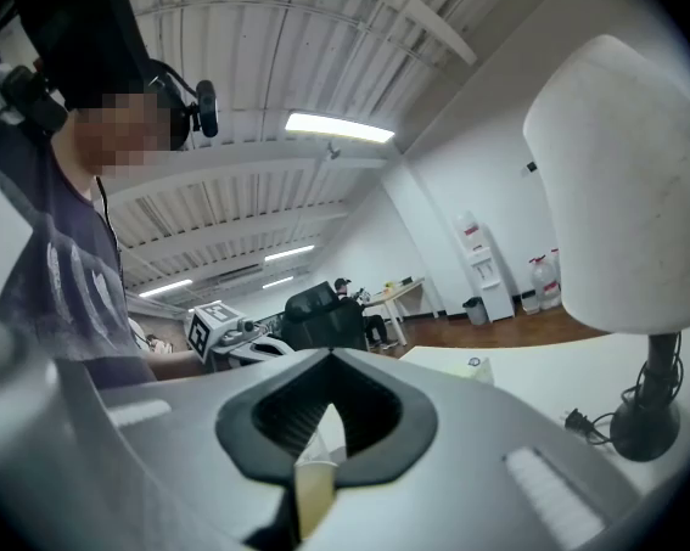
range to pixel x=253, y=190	246.0 centimetres.
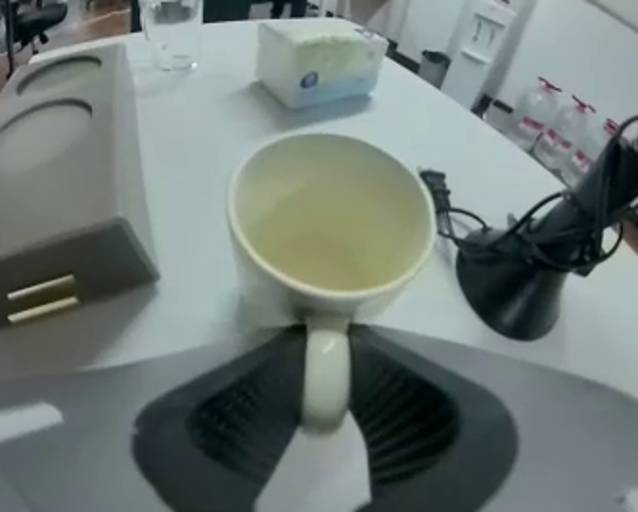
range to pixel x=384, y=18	239.4 centimetres.
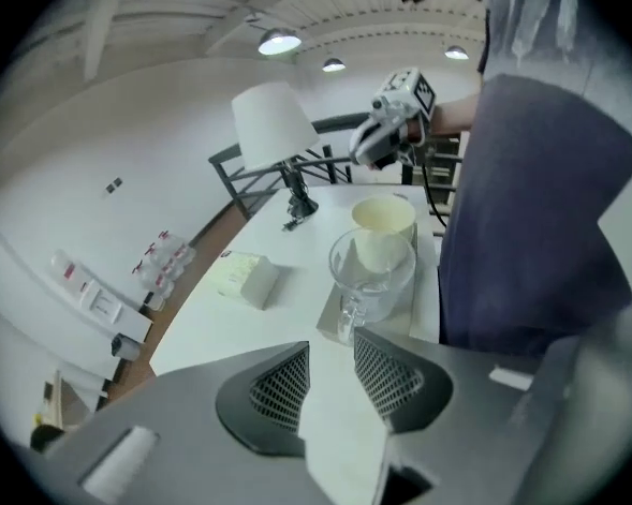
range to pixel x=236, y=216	246.6 centimetres.
